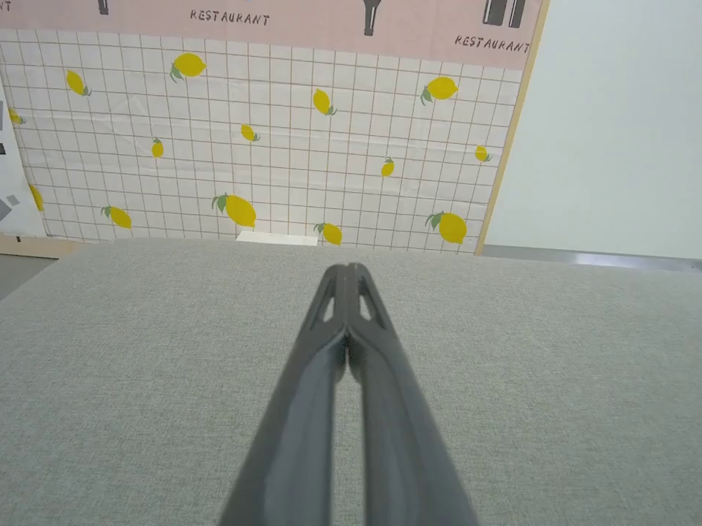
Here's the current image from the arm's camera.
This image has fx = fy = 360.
### What distance is the spot at (210,359) from the camera at?
around 27.5cm

### How far is the spot at (255,24) away from the spot at (565,37)?
around 79.7cm

### Please verify whether the lens is less than 70cm from the spot at (31,155). Answer yes or no.
no

### please estimate depth for the spot at (288,114)
around 84.2cm

### Which is the closer of the two, the spot at (255,24) or the spot at (565,37)?
the spot at (255,24)

### Is the spot at (164,447) further away from the camera than the spot at (384,159)? Answer yes or no.
no

